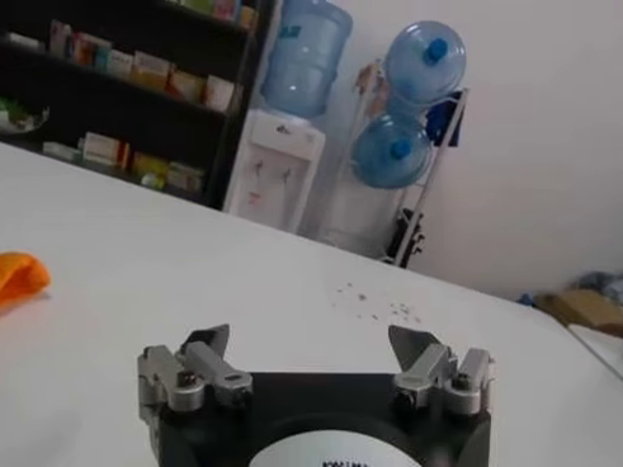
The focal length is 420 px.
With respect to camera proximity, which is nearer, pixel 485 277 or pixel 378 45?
pixel 378 45

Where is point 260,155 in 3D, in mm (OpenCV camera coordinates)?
(-190, -288, 1533)

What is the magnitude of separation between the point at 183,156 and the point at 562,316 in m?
1.88

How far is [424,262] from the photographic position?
210.6 cm

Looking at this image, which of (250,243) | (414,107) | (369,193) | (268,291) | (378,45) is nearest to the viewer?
(268,291)

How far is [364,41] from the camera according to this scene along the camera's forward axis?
5.791 feet

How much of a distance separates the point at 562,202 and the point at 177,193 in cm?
177.5

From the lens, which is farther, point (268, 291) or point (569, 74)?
point (569, 74)

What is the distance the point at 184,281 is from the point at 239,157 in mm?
1176

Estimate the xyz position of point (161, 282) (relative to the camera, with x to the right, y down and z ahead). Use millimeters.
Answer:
(-146, 48, 397)

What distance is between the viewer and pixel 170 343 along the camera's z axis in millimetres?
318

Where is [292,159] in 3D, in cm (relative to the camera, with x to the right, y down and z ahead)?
(-7.3, -27.5, 154.6)

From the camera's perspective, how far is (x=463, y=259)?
6.898 ft

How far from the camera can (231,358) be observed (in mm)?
327

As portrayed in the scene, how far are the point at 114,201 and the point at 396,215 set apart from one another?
160.2cm

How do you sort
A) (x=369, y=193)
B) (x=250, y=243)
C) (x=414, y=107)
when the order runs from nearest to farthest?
1. (x=250, y=243)
2. (x=414, y=107)
3. (x=369, y=193)

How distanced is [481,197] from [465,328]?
1617 millimetres

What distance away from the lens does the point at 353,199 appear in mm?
1993

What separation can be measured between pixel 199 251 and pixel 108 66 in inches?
61.53

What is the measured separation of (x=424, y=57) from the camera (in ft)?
4.50

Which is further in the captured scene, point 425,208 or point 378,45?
point 425,208

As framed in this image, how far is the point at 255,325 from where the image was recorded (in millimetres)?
380

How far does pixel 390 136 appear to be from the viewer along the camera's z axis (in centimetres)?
153.1
